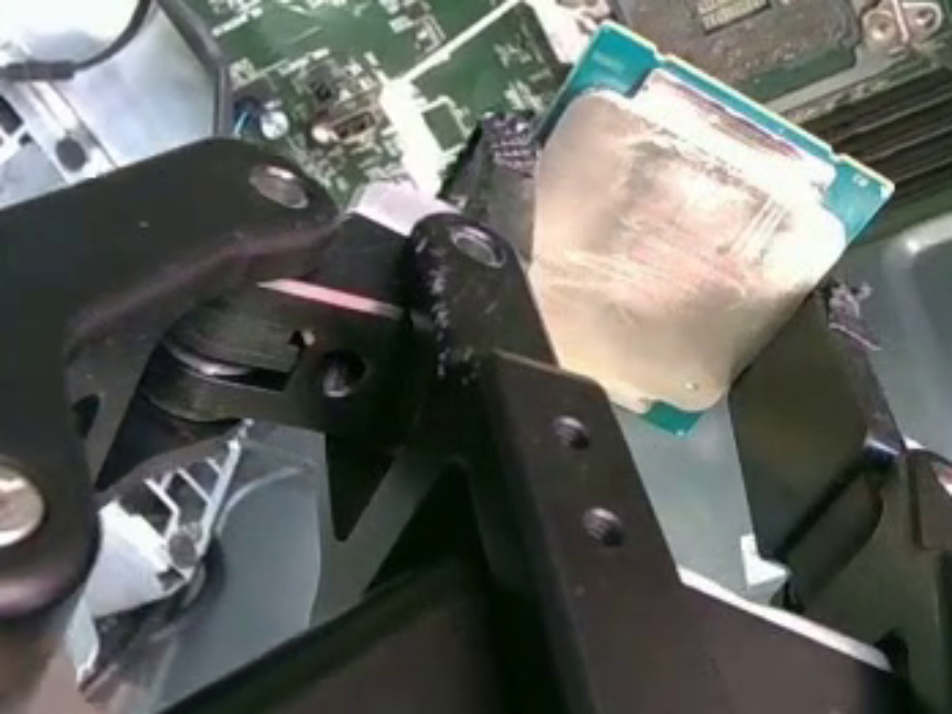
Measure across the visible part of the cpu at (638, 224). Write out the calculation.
Actual size ≈ 4.1 cm
Opposite edges: (535, 164), (788, 311)
Apparent size = √((788 − 535)² + (311 − 164)²) = 293 px
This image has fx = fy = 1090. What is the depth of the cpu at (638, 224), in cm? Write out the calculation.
Depth = focal length × actual size ÷ apparent size = 1090 × 4.1 ÷ 293 = 15.3 cm
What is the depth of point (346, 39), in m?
0.304
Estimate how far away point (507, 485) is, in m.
0.080
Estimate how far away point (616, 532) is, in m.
0.080
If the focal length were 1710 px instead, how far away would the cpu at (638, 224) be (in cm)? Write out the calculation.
Depth = focal length × actual size ÷ apparent size = 1710 × 4.1 ÷ 293 = 23.9 cm
